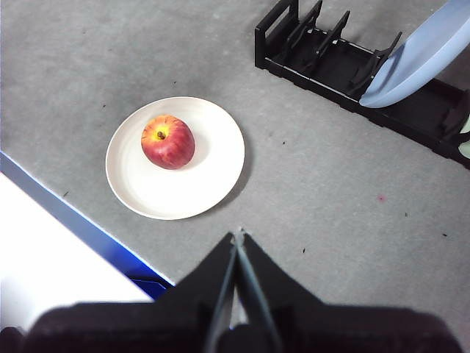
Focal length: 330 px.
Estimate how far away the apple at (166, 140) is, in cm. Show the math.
Actual size ~ 7.2 cm
Edge pixels: (144, 130), (193, 154)
Size in pixels = sqrt((193 - 144)**2 + (154 - 130)**2) = 55 px
Depth = focal length * actual size / size in pixels = 330 * 7.2 / 55 = 43.2 cm
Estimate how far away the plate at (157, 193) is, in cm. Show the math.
Actual size ~ 19.9 cm
Edge pixels: (106, 158), (244, 158)
Size in pixels = 244 - 106 = 138 px
Depth = focal length * actual size / size in pixels = 330 * 19.9 / 138 = 47.6 cm
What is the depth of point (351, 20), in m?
0.608
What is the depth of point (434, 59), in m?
0.359
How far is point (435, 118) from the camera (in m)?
0.508
